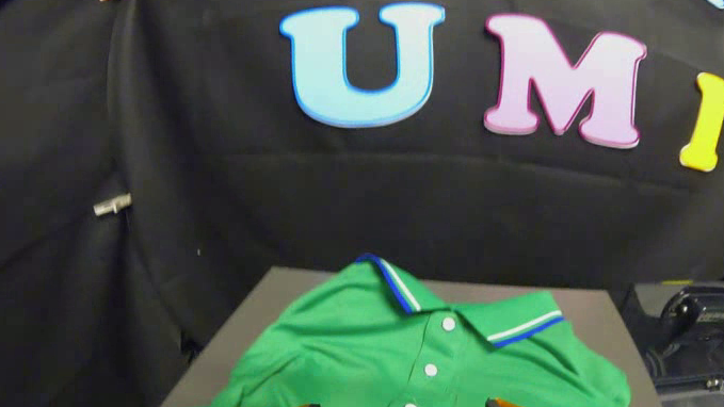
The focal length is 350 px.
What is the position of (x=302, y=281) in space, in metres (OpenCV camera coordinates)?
(-0.064, 0.092, 0.353)

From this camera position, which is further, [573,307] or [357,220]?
[357,220]

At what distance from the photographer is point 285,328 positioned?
0.727 ft

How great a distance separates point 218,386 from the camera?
0.655ft

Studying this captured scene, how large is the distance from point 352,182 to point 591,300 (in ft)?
1.826

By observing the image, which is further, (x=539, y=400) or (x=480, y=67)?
(x=480, y=67)

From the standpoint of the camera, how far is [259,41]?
644 mm

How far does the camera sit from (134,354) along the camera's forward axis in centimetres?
71.8

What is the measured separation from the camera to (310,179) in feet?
2.499

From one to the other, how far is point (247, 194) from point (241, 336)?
57.8 cm

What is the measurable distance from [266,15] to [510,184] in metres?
0.679

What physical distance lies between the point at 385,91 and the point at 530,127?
30.9 cm

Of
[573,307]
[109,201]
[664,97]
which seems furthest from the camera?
[109,201]

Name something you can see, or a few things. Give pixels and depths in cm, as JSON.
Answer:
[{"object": "grey table", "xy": [271, 291], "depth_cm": 33.3}]

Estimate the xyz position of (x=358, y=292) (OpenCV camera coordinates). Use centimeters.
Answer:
(-0.3, 7.0, 23.5)

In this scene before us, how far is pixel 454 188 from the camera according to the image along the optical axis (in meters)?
0.735

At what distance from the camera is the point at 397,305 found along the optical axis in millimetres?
222

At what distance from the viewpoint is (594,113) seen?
61.2 centimetres
